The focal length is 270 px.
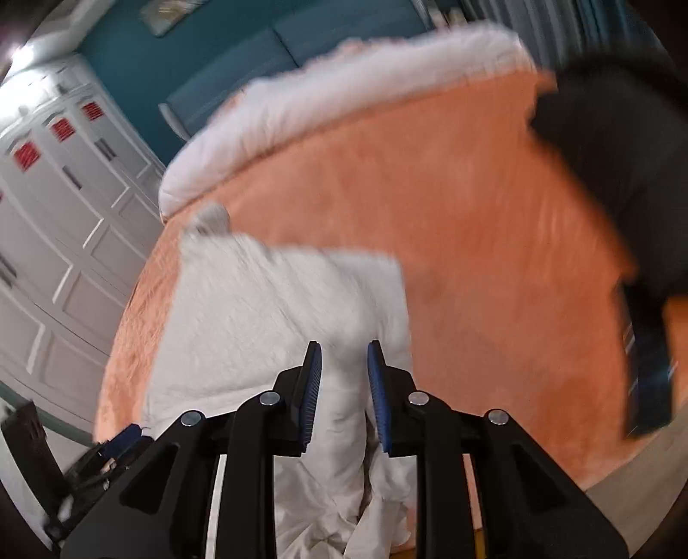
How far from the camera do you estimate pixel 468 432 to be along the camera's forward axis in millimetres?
64

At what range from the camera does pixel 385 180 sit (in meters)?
0.453

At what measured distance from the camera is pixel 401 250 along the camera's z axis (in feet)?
1.113

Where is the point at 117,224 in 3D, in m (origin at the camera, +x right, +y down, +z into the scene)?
(-1.478, -0.382, 1.250)

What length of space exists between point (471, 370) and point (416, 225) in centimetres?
21.2

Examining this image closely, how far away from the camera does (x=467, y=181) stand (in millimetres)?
361

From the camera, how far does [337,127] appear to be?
75.7 cm

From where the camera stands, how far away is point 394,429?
0.068m

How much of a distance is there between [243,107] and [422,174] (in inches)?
32.53

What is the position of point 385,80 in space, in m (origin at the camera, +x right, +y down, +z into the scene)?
(0.133, -0.636, 0.655)

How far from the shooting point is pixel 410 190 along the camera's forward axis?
40.6 cm

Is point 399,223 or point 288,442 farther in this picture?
point 399,223

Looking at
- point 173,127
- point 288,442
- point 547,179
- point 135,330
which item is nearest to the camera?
point 288,442

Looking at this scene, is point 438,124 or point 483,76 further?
point 483,76

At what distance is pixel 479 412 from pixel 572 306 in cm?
14.2

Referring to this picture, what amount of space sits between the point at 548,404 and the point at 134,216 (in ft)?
6.982

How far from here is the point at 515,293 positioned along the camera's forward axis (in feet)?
0.770

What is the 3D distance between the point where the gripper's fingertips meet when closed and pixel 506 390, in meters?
0.165

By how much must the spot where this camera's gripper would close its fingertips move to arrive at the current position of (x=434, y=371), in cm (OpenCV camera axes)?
(8.5, 4.8, 10.3)

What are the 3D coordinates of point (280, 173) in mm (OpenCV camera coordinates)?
(-180, -312, 708)

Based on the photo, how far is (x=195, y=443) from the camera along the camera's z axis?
0.178 feet

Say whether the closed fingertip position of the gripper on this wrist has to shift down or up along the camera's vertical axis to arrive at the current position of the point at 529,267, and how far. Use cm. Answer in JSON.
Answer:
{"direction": "up", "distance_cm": 5.3}

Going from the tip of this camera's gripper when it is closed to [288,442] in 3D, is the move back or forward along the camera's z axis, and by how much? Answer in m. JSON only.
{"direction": "back", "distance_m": 0.066}

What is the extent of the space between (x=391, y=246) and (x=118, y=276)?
5.435 feet

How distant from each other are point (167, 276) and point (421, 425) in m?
0.832

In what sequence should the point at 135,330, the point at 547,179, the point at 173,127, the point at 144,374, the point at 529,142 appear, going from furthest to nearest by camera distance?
the point at 173,127 → the point at 135,330 → the point at 144,374 → the point at 529,142 → the point at 547,179

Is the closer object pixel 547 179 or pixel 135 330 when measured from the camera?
pixel 547 179
